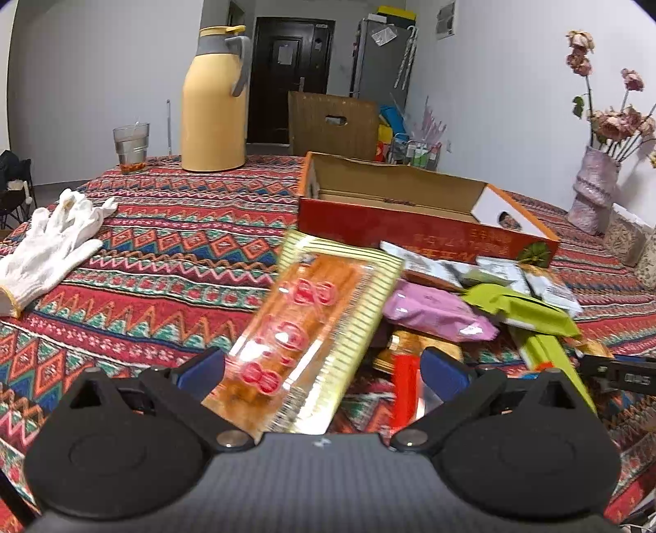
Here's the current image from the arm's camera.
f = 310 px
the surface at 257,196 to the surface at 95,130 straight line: 3.078 m
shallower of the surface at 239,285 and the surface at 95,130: The surface at 239,285
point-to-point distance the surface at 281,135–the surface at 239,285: 4.818 m
